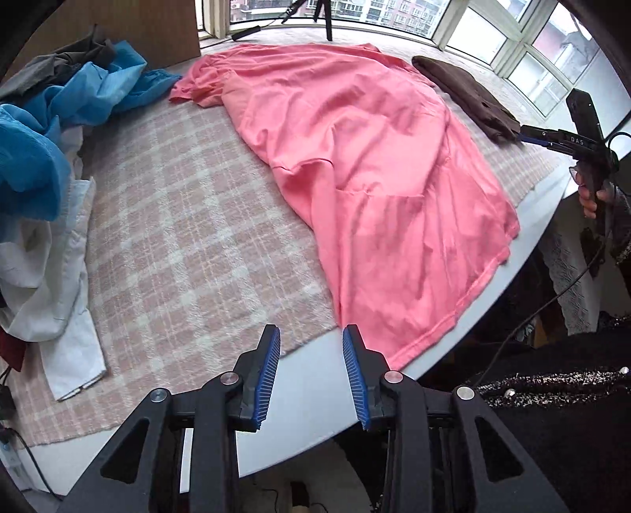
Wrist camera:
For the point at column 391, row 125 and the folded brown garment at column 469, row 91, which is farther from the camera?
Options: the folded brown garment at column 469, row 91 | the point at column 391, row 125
the folded brown garment at column 469, row 91
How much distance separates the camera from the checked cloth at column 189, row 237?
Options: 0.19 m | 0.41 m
0.19 m
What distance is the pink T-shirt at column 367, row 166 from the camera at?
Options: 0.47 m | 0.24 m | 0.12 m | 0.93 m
0.24 m
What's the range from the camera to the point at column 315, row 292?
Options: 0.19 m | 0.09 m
0.19 m
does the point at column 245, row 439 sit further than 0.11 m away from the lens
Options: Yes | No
Yes
